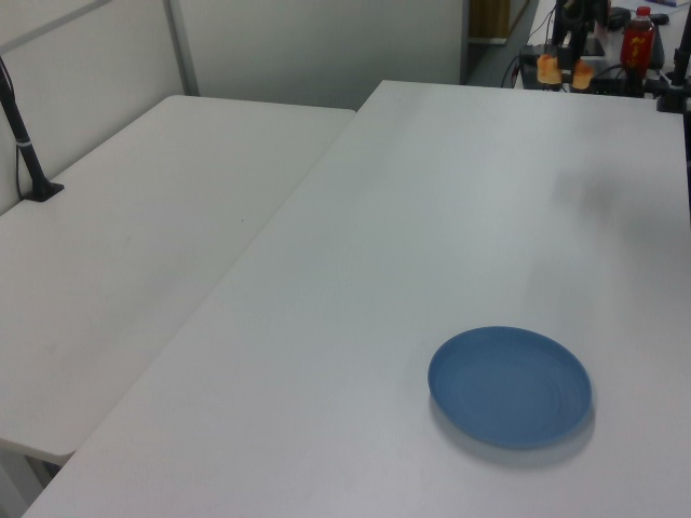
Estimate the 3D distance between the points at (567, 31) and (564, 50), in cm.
3.5
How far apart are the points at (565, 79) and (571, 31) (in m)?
0.101
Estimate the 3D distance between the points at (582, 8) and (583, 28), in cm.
6.6
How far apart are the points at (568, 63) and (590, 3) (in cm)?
11.0
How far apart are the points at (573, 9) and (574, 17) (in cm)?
1.5
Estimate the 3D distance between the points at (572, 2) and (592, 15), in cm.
4.5
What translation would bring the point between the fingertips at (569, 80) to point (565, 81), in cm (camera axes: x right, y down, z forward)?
-1.3, 0.6, -1.3
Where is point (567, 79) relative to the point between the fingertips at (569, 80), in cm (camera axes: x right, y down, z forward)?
-1.0, 0.3, -1.9
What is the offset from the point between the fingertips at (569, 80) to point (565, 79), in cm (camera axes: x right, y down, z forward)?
-1.4, 0.3, -1.8
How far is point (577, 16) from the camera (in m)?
1.171
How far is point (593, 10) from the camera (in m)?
1.168
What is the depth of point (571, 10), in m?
1.168
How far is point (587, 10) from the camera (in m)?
1.164
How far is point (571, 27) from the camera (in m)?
1.186
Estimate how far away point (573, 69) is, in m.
1.255
